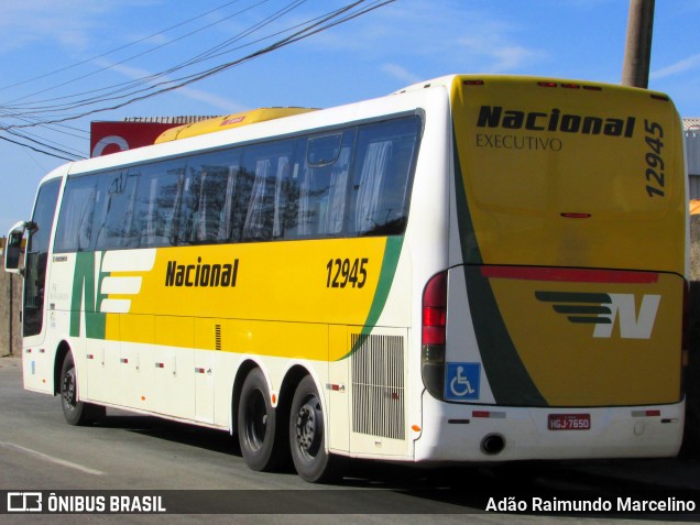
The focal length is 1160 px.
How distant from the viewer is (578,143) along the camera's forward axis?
401 inches

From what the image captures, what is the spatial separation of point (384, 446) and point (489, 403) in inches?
42.3

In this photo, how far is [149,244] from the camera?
49.6 ft

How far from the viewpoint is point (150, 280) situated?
15002mm

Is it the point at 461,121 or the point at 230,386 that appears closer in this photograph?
the point at 461,121

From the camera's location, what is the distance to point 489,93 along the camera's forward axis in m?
9.94

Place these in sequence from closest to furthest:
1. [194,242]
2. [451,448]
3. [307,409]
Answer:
1. [451,448]
2. [307,409]
3. [194,242]

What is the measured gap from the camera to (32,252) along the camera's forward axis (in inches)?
751

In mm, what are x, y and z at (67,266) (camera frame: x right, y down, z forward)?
(-4290, 67, 17660)

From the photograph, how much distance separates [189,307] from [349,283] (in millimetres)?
3748

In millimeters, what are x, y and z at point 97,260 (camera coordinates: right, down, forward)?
(-3604, -31, 16582)

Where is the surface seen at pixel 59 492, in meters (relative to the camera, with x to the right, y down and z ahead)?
(-2.63, 2.08, 10.53)

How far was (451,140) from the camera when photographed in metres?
9.76

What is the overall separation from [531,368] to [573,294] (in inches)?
29.8

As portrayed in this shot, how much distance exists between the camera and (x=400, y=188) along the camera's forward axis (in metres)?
10.2

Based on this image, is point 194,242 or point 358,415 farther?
point 194,242

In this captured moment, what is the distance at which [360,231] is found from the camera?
10726 millimetres

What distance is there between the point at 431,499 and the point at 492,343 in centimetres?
188

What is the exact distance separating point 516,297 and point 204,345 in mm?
5016

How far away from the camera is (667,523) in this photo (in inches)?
375

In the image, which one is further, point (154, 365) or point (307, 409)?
point (154, 365)

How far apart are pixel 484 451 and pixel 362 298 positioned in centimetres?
186

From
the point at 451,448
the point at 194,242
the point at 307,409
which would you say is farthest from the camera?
the point at 194,242
